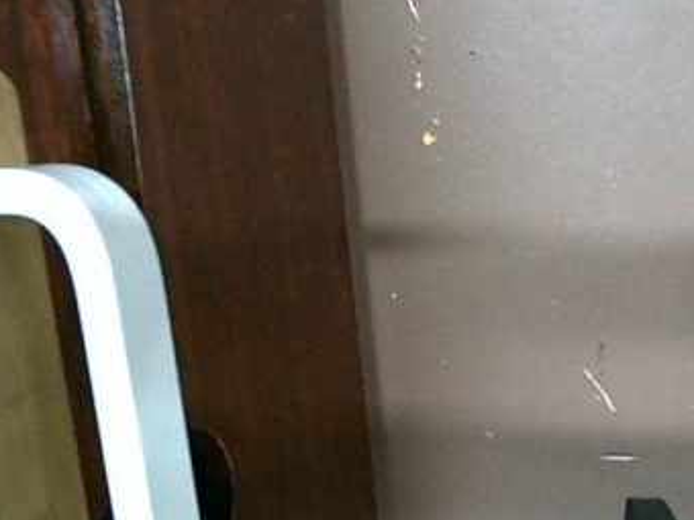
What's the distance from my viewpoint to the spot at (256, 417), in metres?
In this image, the depth of the spot at (256, 417) is roughly 0.216 m.
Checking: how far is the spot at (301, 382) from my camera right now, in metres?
The distance from the camera to the spot at (301, 382) comes out to 0.240 m.
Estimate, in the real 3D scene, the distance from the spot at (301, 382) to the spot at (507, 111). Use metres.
The spot at (507, 111) lies at a distance from the spot at (301, 382) of about 0.106 m.
